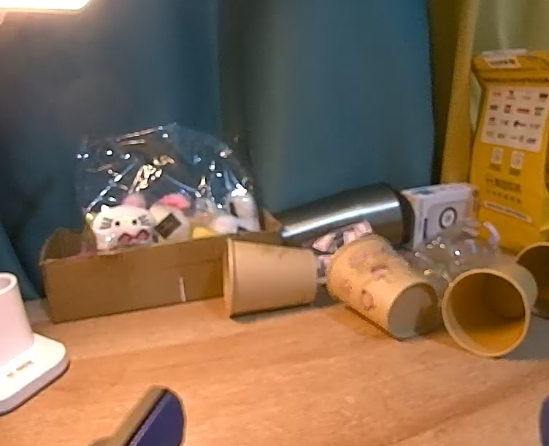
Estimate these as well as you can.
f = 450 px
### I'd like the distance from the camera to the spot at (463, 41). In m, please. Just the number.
0.538

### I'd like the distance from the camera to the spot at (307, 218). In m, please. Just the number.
0.522

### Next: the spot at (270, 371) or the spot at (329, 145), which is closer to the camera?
spot at (270, 371)

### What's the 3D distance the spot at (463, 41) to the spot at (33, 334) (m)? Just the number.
0.616

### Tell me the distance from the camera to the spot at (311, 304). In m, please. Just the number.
0.444

